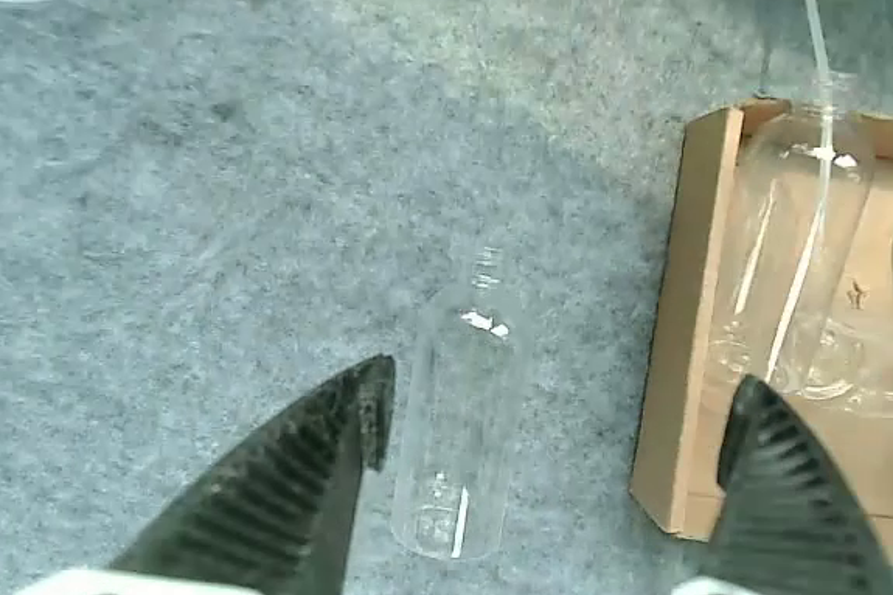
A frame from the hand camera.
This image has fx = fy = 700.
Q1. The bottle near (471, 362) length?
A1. 5.0 inches end to end.

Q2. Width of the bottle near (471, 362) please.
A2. It's about 1.8 inches across.

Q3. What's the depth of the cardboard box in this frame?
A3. Its depth is about 11.6 inches.

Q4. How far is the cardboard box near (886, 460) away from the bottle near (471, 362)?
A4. Around 7.1 inches, point to point.

